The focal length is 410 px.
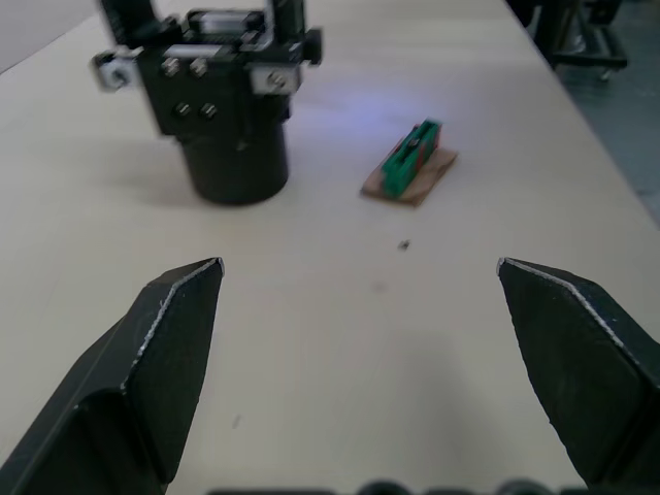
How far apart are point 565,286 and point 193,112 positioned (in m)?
0.137

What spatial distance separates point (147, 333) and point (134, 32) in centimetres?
13.8

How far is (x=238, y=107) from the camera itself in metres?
0.150

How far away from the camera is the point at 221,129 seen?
6.15 inches

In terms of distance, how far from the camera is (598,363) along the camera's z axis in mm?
65

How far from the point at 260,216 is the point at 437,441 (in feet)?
0.394

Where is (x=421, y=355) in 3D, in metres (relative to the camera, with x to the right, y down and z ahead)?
(0.028, 0.033, 0.118)

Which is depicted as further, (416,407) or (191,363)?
(416,407)

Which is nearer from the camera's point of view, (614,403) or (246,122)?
(614,403)

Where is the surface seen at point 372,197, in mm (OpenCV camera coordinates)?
(21, -21, 190)

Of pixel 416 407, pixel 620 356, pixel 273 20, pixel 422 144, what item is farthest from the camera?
pixel 422 144

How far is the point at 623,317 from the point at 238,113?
134mm

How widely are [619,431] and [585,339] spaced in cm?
1.5

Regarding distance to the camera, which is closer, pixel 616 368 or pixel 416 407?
pixel 616 368

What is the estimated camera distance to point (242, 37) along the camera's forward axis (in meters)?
0.158

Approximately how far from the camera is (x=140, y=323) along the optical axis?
66mm

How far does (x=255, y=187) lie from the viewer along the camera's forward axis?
182mm

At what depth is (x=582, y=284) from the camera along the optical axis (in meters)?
0.075

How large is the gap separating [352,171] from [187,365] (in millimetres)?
147

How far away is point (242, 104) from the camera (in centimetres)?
15.0

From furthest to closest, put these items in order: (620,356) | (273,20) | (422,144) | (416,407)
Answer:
(422,144) → (273,20) → (416,407) → (620,356)

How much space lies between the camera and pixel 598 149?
205mm

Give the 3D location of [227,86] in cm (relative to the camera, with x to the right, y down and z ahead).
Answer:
(-3.6, -5.6, 14.4)
